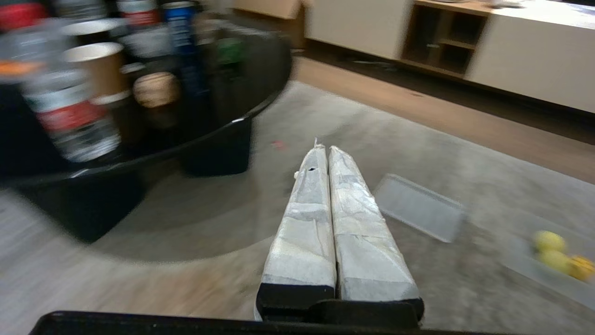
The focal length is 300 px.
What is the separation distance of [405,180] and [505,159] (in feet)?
1.55

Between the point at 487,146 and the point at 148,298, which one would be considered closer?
the point at 148,298

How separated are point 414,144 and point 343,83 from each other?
1.984 feet

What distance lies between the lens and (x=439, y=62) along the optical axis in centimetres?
155.0

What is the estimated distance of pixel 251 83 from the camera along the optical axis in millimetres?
691

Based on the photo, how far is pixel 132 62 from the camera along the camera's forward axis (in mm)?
762

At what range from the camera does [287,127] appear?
1.34 metres

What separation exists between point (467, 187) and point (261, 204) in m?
0.74

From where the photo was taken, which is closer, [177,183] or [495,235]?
[495,235]

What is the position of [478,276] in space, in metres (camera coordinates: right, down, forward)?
(0.502, 0.283, 0.820)

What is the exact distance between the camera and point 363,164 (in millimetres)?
1147

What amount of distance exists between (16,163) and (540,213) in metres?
1.37

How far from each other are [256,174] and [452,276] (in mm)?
702

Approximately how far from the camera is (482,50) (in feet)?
4.54

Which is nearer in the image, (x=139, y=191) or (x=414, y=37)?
(x=139, y=191)

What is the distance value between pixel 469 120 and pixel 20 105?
1614mm

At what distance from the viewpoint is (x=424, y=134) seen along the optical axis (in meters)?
1.32

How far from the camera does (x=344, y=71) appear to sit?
1.79 meters

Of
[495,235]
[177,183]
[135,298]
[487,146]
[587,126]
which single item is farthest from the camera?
[587,126]

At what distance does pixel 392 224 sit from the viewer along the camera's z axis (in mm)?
941

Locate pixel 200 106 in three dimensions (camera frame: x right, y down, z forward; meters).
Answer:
(-0.197, -0.138, 0.615)

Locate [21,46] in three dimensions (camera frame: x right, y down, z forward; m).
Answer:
(-0.345, -0.160, 0.377)

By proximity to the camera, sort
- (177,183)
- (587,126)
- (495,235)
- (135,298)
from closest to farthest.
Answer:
(135,298) → (495,235) → (177,183) → (587,126)
